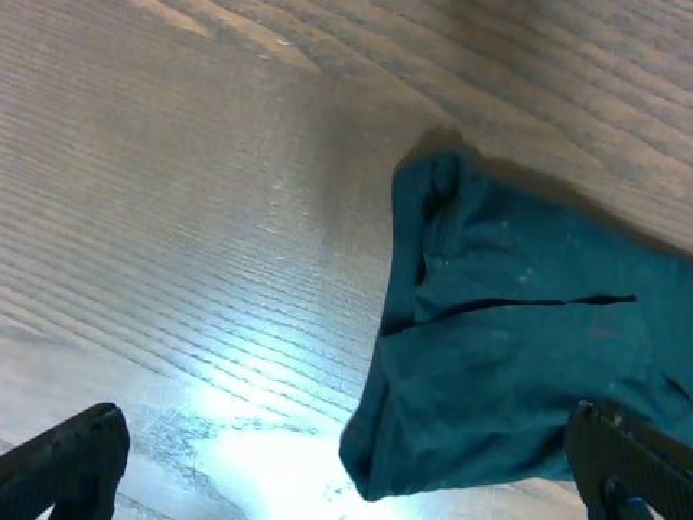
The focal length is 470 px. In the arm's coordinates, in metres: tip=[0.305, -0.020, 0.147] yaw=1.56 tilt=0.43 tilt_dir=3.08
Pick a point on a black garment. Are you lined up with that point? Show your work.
Black garment: at (494, 354)
Going straight down, the gripper lands at: (340, 317)
Gap right in the image ≈ 0.080 m
Gap up in the image ≈ -0.018 m
Image right, in the arm's axes = (cos(yaw), sin(yaw)) = (cos(1.56), sin(1.56)) = (0.011, 1.000)
Image up, in the arm's axes = (-sin(yaw), cos(yaw)) = (-1.000, 0.011)
Move = gap right · image right + gap up · image up = 0.080 · (0.011, 1.000) + (-0.018) · (-1.000, 0.011) = (0.019, 0.080) m
Target = tip + move = (0.305, -0.020) + (0.019, 0.080) = (0.324, 0.060) m
Distance to move = √(0.019² + 0.080²) = 0.082 m
Lined up (within 0.02 m)? 0.082 ≥ 0.02, so no
